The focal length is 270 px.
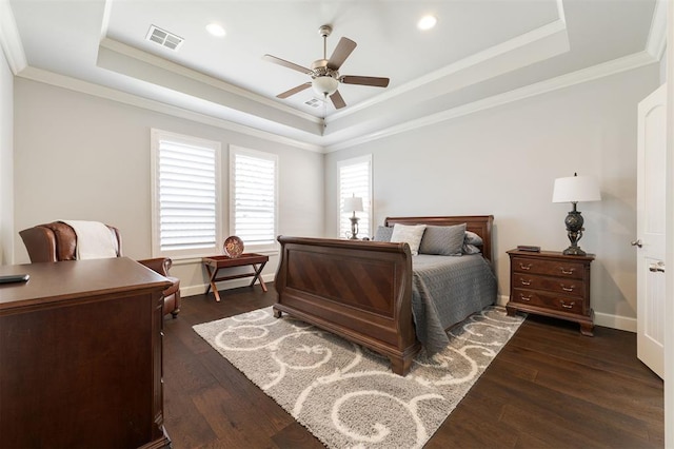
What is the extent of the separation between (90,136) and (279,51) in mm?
2509

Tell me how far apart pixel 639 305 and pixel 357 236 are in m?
3.67

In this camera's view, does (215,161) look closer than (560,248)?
No

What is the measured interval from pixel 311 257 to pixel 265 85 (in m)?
2.68

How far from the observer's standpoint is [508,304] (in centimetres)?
313

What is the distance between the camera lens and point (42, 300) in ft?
2.81

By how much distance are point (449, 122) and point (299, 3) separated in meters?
2.61

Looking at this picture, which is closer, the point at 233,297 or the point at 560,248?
the point at 560,248

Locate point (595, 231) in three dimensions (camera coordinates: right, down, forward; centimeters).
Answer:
(277, 7, 292)

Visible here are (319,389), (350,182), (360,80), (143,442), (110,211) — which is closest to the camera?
(143,442)

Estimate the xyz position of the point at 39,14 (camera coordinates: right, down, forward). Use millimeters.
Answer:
(-2341, -1653, 2146)

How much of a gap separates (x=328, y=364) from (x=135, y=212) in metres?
3.26

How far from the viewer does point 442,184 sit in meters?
4.14

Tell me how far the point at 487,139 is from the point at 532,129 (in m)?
0.51

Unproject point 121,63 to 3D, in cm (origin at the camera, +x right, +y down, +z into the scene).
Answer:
(-240, -179, 304)

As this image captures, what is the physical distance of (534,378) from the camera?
1.92m

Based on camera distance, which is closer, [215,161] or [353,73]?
[353,73]

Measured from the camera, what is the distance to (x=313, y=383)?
1.87 m

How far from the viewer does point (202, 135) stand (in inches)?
166

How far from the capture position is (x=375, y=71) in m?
3.51

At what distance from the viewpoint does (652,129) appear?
2057mm

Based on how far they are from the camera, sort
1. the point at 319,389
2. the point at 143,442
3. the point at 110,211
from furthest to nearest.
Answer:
the point at 110,211 → the point at 319,389 → the point at 143,442

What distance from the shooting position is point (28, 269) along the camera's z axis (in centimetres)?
139
